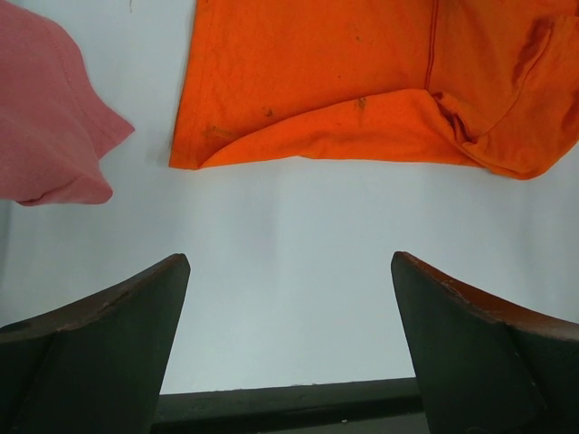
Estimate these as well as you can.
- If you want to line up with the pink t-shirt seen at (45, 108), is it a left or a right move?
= left
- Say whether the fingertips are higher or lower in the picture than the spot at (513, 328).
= higher
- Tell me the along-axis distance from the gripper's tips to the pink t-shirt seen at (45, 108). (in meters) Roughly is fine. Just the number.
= 0.10
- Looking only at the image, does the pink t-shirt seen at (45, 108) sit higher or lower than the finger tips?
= higher
